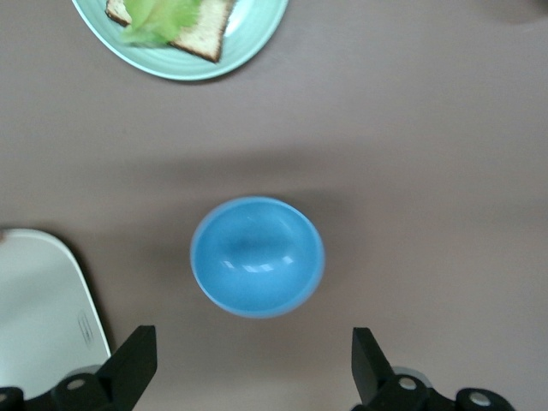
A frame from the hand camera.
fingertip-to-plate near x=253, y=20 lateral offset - left 1.2 cm
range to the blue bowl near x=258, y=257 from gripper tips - 21.9 cm
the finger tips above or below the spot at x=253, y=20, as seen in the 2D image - below
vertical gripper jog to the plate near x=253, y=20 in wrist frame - up 22.7 cm
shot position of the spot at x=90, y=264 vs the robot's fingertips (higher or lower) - higher
